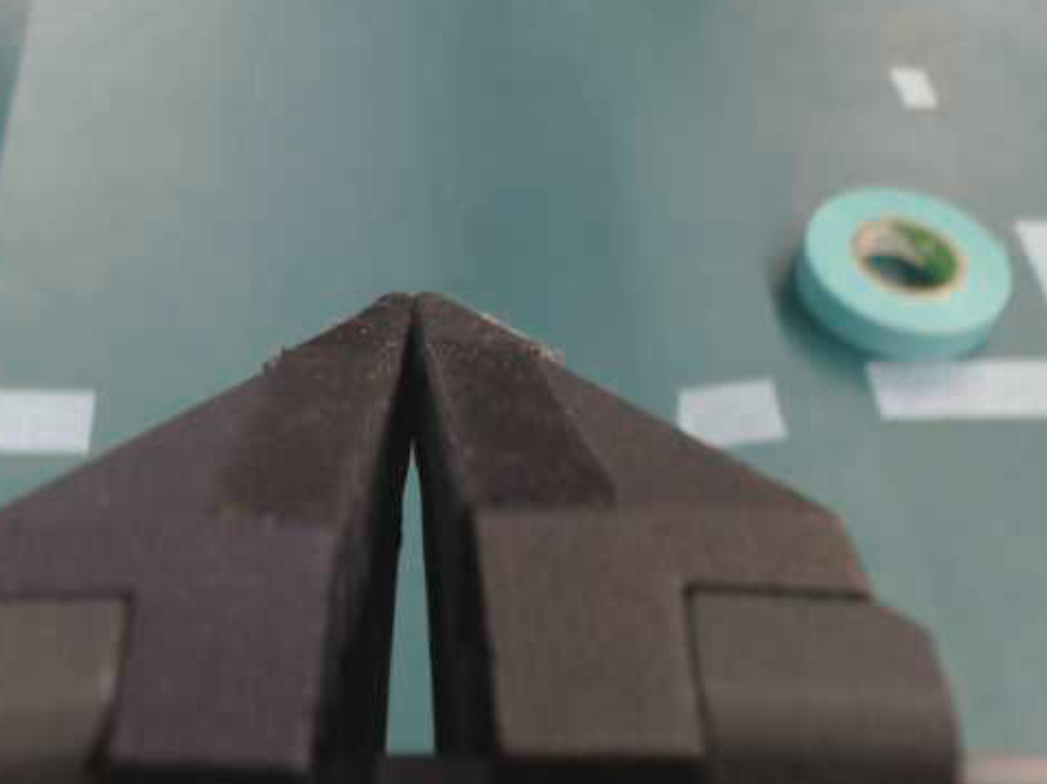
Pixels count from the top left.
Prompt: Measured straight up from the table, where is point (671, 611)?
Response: 21.0 cm.

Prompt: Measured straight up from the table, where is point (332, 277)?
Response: 0.0 cm.

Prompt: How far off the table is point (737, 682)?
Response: 21.1 cm.

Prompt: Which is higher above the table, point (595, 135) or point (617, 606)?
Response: Point (617, 606).

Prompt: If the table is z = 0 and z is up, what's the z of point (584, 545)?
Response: 20.9 cm.

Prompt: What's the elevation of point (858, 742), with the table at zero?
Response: 21.1 cm.

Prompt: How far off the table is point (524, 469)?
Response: 20.2 cm.

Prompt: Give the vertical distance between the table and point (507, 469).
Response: 20.2 cm.

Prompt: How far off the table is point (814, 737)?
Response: 21.1 cm.

